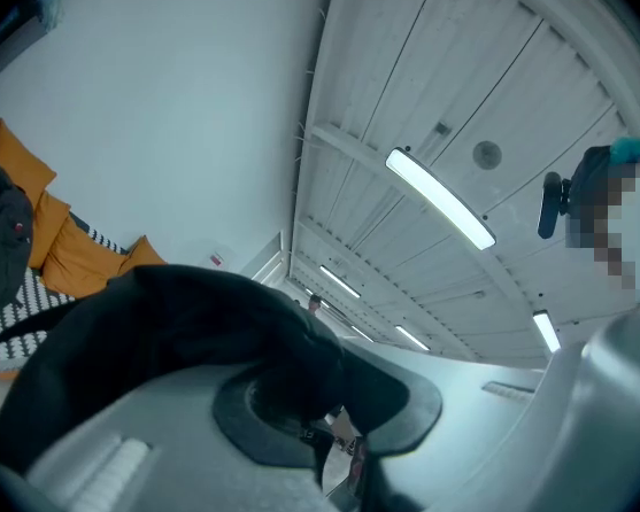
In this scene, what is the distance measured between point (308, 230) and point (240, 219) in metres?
1.646

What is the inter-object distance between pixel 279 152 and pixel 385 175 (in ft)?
4.457

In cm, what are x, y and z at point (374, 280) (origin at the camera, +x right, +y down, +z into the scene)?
(113.3, 52.1, 353.3)

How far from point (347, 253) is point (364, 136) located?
2.305 meters

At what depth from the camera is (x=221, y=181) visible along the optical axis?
160.4 cm

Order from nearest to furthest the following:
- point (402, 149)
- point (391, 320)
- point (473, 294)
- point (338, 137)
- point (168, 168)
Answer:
point (168, 168) → point (402, 149) → point (338, 137) → point (473, 294) → point (391, 320)

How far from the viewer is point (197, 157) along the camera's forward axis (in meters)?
1.176

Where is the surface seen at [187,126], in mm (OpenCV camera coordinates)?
(-976, -951, 911)

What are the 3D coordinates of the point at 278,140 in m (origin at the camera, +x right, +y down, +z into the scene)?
(-0.507, -1.411, 1.857)

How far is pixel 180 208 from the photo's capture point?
4.475ft

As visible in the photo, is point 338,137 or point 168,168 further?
point 338,137

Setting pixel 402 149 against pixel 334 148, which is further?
pixel 334 148

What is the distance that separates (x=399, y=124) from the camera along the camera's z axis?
1.403 m

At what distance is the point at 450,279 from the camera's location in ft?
7.893

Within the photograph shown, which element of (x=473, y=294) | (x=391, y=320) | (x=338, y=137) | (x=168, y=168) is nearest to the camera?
(x=168, y=168)

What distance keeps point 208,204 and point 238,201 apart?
43.9 centimetres

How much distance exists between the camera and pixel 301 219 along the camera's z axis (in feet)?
12.293

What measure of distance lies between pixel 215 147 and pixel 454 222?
7.555ft

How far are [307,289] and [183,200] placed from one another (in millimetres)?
5142

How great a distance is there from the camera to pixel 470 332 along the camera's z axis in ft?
9.374

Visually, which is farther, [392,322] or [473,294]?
[392,322]

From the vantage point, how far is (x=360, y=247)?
3.399 metres

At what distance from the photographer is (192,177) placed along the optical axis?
127.3 centimetres
